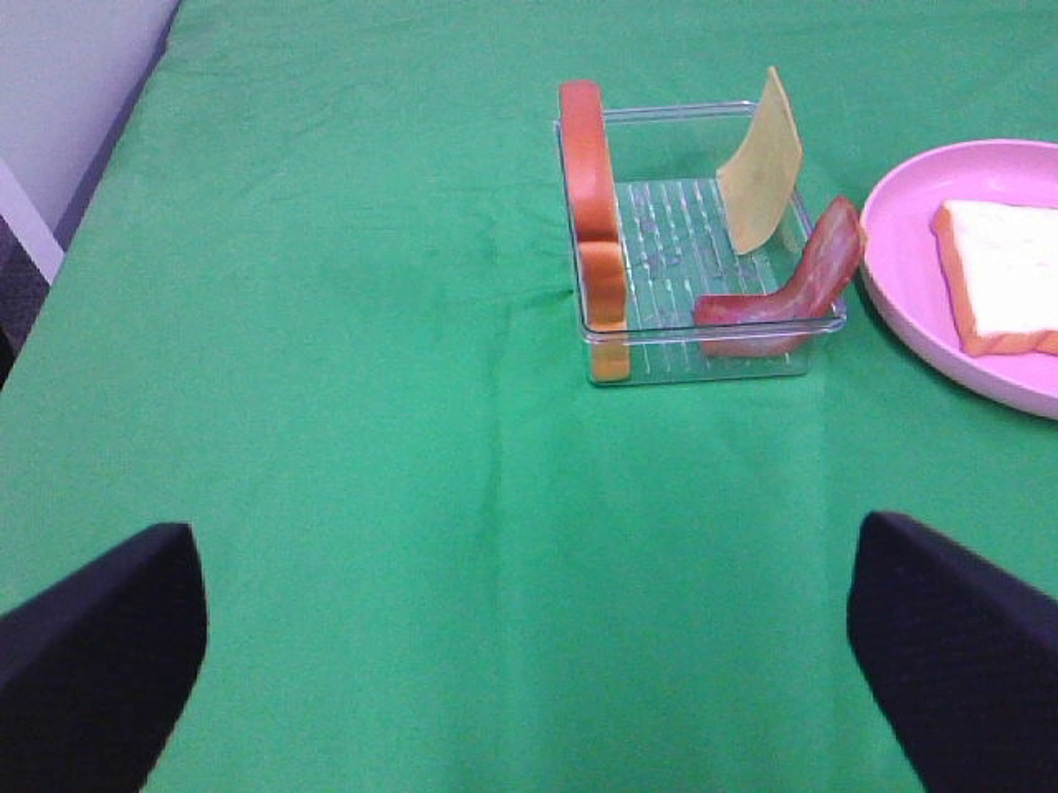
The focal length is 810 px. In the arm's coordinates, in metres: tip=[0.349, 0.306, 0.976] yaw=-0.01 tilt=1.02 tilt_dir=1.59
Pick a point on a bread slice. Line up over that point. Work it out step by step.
Bread slice: pixel (997, 246)
Where the gripper would land: below the picture
Offset right in the picture: about 0.259 m
Offset up in the picture: about 0.282 m
Picture right, in the arm's axes = (cos(yaw), sin(yaw)) = (cos(-0.01), sin(-0.01)) = (1.000, -0.010)
Picture up, in the arm's axes = (-sin(yaw), cos(yaw)) = (0.010, 1.000)
Move = offset right * picture right + offset up * picture up = 0.259 * (1.000, -0.010) + 0.282 * (0.010, 1.000) = (0.262, 0.279) m
New position = tip + move = (0.349, 0.306) + (0.262, 0.279) = (0.611, 0.585) m
Distance to move = sqrt(0.262^2 + 0.279^2) = 0.383 m
Lined up to begin with (within 0.02 m)? 0.383 >= 0.02, so no
